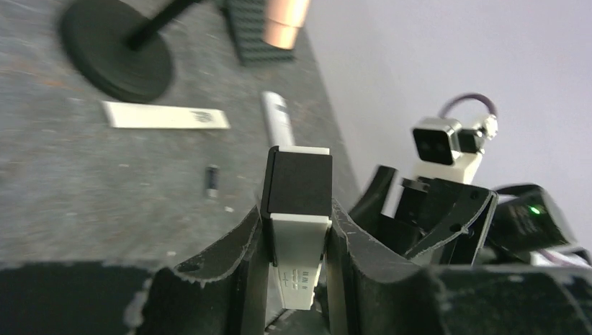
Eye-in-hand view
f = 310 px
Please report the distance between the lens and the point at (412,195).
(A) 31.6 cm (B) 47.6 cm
A
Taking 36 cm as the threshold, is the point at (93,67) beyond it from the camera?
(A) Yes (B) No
B
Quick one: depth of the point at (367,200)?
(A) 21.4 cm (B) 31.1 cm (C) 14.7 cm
B
